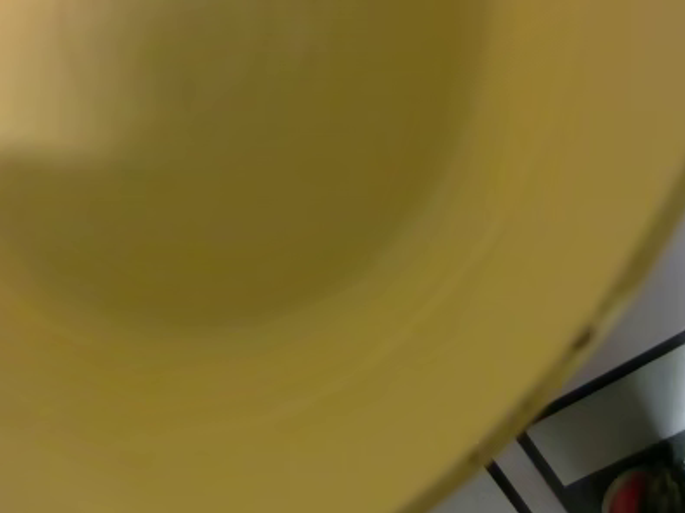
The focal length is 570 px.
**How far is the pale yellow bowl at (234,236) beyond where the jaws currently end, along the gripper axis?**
0.012 metres.

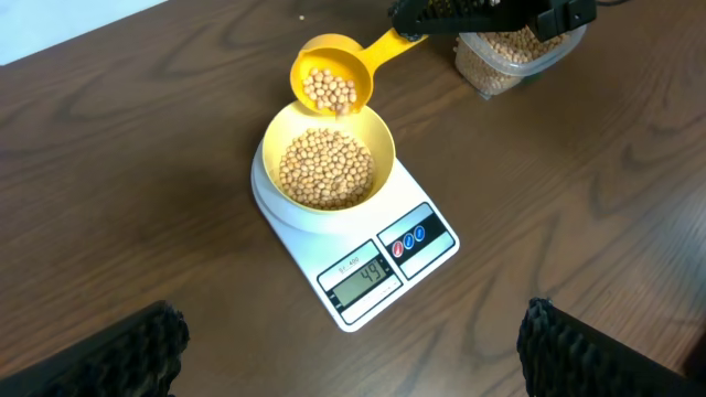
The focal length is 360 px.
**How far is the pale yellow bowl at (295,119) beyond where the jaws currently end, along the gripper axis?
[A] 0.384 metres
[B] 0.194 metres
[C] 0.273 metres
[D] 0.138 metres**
[C]

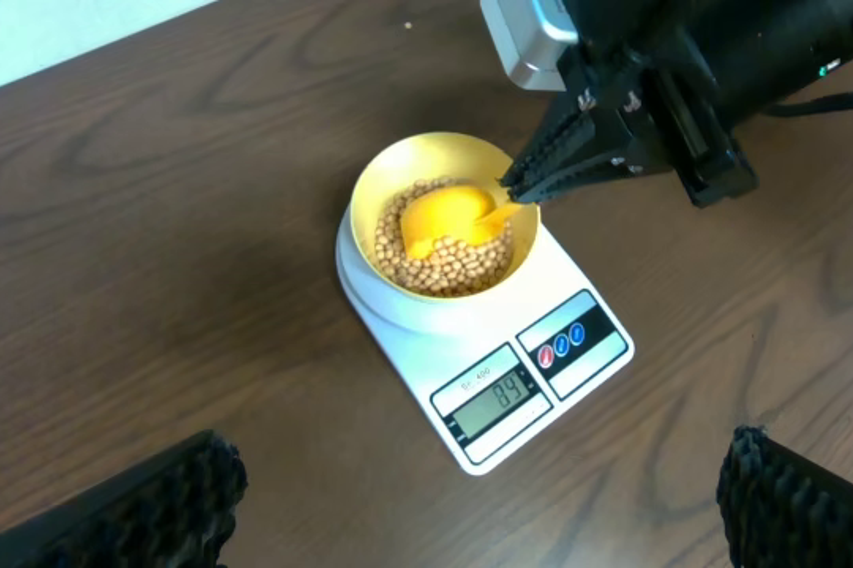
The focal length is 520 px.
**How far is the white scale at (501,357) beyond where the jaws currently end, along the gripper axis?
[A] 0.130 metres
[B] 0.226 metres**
[B]

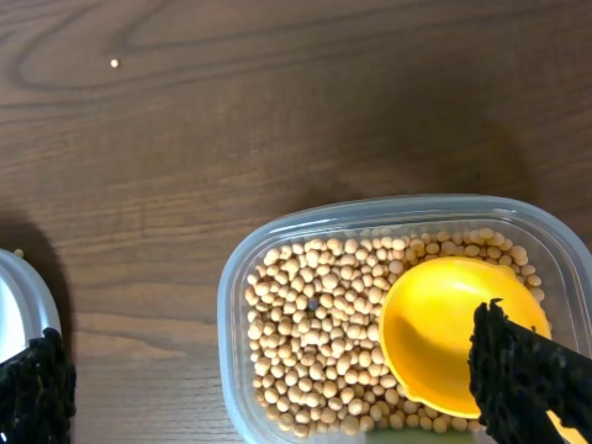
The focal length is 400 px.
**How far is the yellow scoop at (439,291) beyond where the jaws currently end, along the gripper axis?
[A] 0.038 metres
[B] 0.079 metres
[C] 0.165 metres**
[B]

